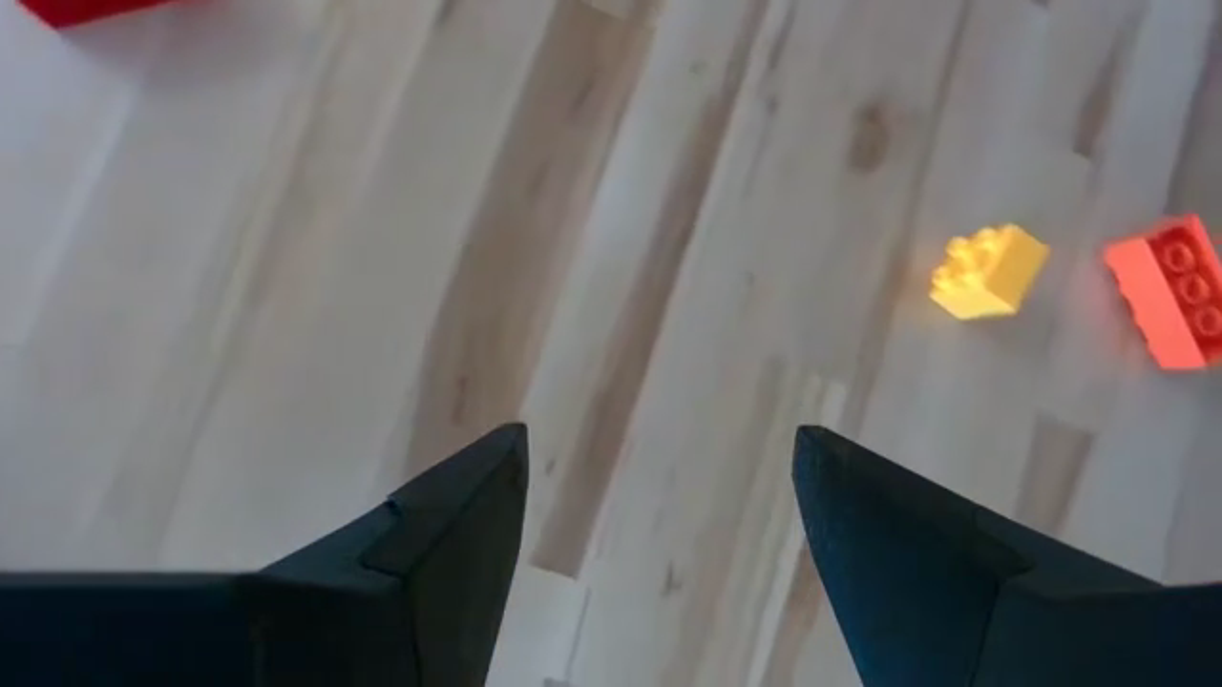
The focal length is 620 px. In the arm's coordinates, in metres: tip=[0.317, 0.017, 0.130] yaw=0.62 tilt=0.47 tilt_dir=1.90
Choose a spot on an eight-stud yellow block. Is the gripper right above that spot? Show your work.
Eight-stud yellow block: at (990, 268)
Spot straight below the gripper: (591, 430)
Error right in the image ≈ 0.161 m
Error up in the image ≈ 0.065 m
Image right, in the arm's axes = (cos(yaw), sin(yaw)) = (cos(0.62), sin(0.62)) = (0.814, 0.581)
Image up, in the arm's axes = (-sin(yaw), cos(yaw)) = (-0.581, 0.814)
Move = error right × image right + error up × image up = 0.161 × (0.814, 0.581) + 0.065 × (-0.581, 0.814) = (0.093, 0.146) m
New position = tip + move = (0.317, 0.017) + (0.093, 0.146) = (0.410, 0.163) m
Length of the move = √(0.093² + 0.146²) = 0.173 m
Lined up (within 0.02 m)? 0.173 ≥ 0.02, so no
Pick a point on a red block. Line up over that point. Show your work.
Red block: at (1165, 264)
Spot straight below the gripper: (591, 430)
Error right in the image ≈ 0.256 m
Error up in the image ≈ 0.071 m
Image right, in the arm's axes = (cos(yaw), sin(yaw)) = (cos(0.62), sin(0.62)) = (0.814, 0.581)
Image up, in the arm's axes = (-sin(yaw), cos(yaw)) = (-0.581, 0.814)
Move = error right × image right + error up × image up = 0.256 × (0.814, 0.581) + 0.071 × (-0.581, 0.814) = (0.167, 0.207) m
New position = tip + move = (0.317, 0.017) + (0.167, 0.207) = (0.484, 0.224) m
Length of the move = √(0.167² + 0.207²) = 0.266 m
Lined up already (within 0.02 m)? 0.266 ≥ 0.02, so no
